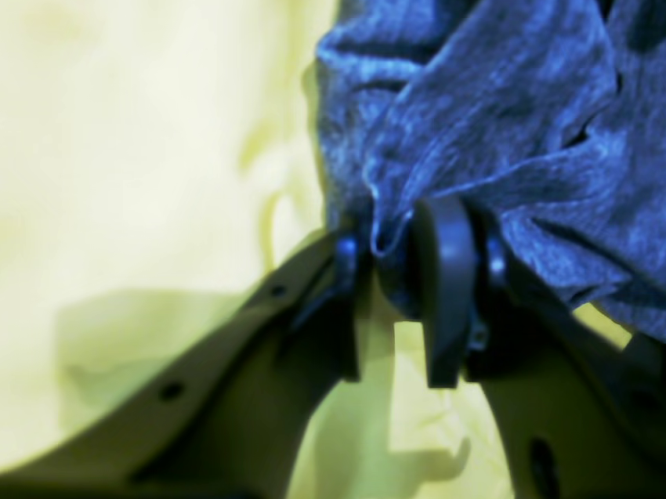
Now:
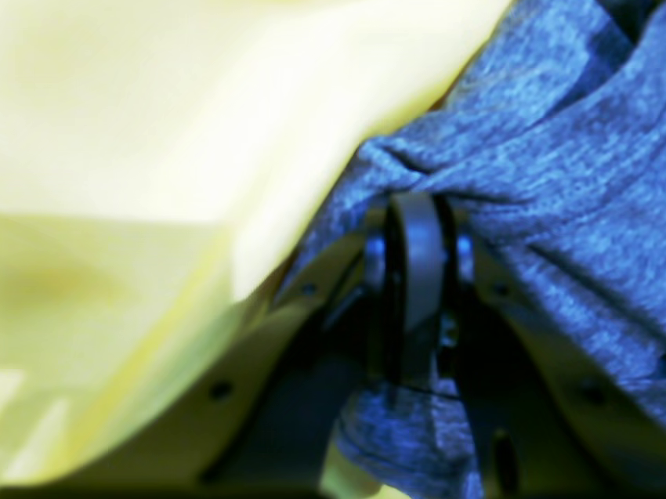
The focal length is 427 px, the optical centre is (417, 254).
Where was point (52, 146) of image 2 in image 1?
out of view
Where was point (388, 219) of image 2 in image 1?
on the gripper
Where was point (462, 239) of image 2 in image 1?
on the gripper
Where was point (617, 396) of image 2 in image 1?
on the gripper
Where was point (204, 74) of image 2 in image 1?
out of view
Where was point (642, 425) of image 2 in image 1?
on the gripper
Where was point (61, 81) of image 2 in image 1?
out of view
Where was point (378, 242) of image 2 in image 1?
on the gripper
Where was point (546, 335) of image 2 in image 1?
on the gripper
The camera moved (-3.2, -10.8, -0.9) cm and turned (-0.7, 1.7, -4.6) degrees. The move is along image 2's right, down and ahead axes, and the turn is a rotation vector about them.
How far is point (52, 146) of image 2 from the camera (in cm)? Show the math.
In image 1: out of view, so can't triangulate
Depth ≈ 9.0 cm
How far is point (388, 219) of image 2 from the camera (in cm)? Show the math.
In image 1: it moves with the camera, so can't triangulate
Depth ≈ 10.6 cm
